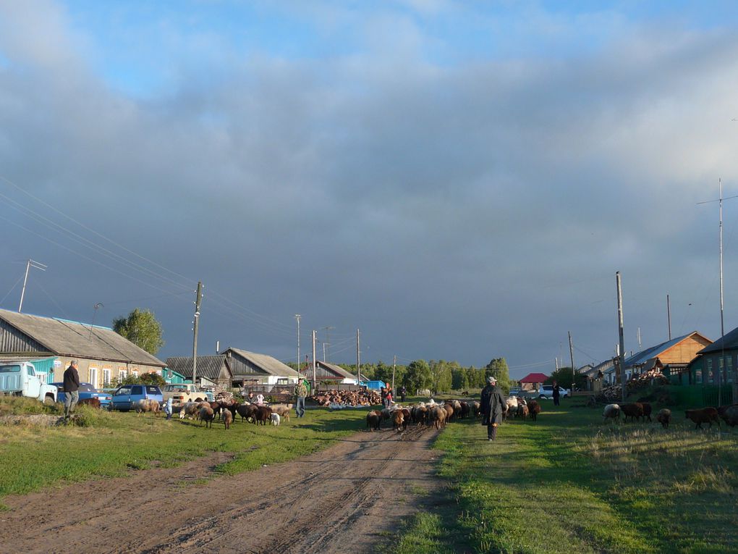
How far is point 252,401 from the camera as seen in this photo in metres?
37.9

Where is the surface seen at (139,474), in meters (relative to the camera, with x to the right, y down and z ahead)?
(-4.74, 4.07, 12.72)

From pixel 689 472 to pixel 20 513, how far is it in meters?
11.8

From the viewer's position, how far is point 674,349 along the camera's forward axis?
58000 millimetres

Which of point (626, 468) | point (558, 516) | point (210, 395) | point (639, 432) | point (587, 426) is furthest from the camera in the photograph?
point (210, 395)

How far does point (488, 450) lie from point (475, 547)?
9.62 m

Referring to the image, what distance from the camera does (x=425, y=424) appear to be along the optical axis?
87.1 ft

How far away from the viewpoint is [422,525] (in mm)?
8086

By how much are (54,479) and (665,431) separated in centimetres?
1858

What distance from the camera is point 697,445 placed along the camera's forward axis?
53.3 ft

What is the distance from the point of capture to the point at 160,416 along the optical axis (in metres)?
25.5

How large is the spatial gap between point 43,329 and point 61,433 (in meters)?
29.9

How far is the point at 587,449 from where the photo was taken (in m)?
16.2

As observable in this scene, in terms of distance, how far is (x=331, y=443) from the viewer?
64.6ft

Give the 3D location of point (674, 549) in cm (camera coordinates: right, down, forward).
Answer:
(352, 313, 711)

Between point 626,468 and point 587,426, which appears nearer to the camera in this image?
point 626,468

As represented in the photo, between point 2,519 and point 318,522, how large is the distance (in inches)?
172

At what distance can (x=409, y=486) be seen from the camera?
11352mm

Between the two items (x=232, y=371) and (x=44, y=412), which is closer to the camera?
(x=44, y=412)

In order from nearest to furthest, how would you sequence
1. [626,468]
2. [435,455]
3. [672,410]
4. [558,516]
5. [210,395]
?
[558,516] < [626,468] < [435,455] < [672,410] < [210,395]

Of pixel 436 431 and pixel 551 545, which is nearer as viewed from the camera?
pixel 551 545

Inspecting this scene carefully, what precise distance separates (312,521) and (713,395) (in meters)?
31.1

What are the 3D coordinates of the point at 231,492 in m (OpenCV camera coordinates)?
(-2.41, 3.78, 10.80)
